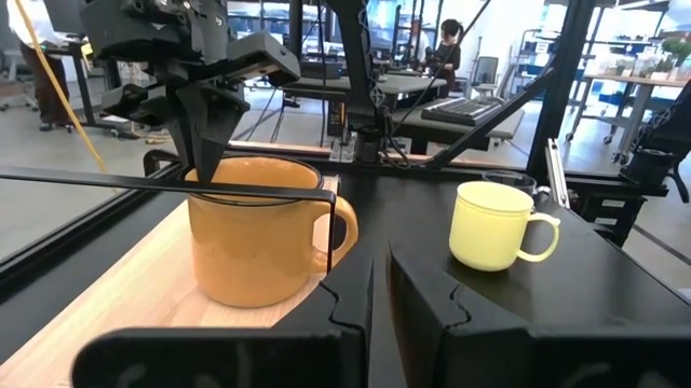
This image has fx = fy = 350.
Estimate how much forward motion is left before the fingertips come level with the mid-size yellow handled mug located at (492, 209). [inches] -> 10.2 in.
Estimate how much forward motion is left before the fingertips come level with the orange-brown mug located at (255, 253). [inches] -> 5.3 in.
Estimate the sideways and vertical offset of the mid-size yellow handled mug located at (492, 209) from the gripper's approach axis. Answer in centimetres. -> 14.7 cm right, 8.8 cm down.
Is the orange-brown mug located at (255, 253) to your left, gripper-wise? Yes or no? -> Yes.
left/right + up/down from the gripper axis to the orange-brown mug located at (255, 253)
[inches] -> 3.2 in left, 2.9 in down.
